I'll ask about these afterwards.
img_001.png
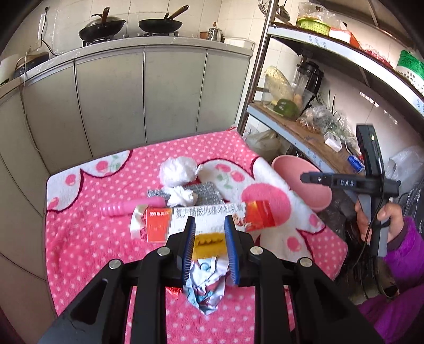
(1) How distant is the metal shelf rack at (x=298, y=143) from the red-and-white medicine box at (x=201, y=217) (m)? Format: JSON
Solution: {"answer_m": 0.502}
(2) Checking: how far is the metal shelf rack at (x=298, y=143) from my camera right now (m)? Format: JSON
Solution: {"answer_m": 0.520}
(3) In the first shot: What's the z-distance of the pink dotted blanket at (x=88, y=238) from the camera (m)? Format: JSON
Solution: {"answer_m": 0.194}
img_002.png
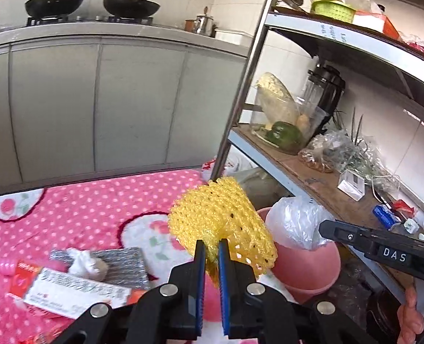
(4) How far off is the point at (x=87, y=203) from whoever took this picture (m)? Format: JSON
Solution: {"answer_m": 0.320}
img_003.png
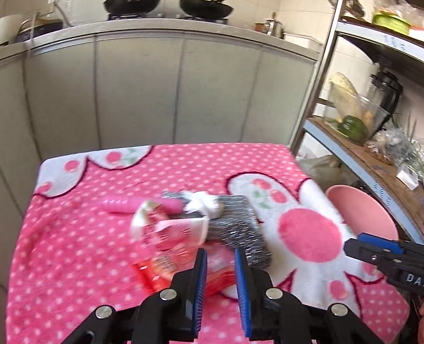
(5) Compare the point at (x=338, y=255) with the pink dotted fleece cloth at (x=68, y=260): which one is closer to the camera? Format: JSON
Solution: {"answer": "pink dotted fleece cloth at (x=68, y=260)"}
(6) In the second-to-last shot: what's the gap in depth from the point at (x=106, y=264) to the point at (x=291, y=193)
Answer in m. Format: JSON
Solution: {"answer_m": 0.322}
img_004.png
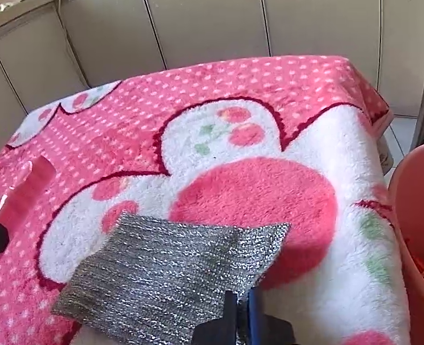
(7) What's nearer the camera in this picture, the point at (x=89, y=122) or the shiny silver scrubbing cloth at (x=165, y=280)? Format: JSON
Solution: {"answer": "shiny silver scrubbing cloth at (x=165, y=280)"}
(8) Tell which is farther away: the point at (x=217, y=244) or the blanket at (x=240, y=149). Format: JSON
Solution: {"answer": "blanket at (x=240, y=149)"}
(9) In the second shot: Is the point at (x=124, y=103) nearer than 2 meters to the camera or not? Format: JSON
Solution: {"answer": true}
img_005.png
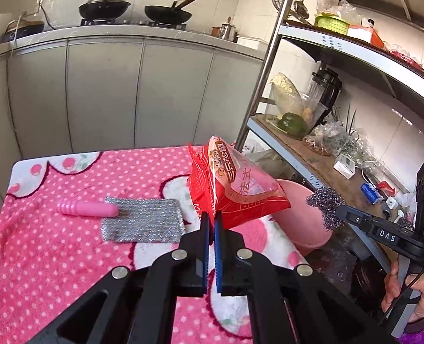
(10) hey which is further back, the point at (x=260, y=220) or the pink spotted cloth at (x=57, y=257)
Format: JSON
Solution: {"answer": "point at (x=260, y=220)"}
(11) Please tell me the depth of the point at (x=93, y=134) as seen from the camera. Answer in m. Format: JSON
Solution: {"answer_m": 0.922}
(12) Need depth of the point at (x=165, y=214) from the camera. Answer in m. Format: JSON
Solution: {"answer_m": 0.296}
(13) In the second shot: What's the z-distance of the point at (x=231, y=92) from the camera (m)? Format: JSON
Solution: {"answer_m": 1.210}
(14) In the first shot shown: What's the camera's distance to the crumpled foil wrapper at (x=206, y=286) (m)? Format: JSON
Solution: {"answer_m": 0.138}
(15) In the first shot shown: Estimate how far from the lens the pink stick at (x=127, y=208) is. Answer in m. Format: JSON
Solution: {"answer_m": 0.232}
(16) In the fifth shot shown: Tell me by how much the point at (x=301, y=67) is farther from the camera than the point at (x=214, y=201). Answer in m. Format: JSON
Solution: {"answer_m": 0.748}
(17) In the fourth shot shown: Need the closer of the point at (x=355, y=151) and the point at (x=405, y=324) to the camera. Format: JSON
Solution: {"answer": "point at (x=405, y=324)"}
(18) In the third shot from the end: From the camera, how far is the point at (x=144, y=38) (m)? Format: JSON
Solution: {"answer_m": 0.759}
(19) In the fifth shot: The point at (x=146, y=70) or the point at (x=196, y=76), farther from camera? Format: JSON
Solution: {"answer": "point at (x=196, y=76)"}
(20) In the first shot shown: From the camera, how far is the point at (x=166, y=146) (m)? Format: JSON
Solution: {"answer_m": 0.367}
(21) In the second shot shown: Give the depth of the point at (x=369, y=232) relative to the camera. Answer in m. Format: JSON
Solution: {"answer_m": 0.153}
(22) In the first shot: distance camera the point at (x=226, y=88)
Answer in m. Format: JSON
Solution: {"answer_m": 1.070}
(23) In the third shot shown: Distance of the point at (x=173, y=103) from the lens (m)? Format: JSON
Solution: {"answer_m": 1.000}
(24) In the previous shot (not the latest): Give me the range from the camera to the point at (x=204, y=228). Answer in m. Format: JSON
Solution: {"answer_m": 0.164}
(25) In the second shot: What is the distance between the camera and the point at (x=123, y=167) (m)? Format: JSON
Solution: {"answer_m": 1.115}
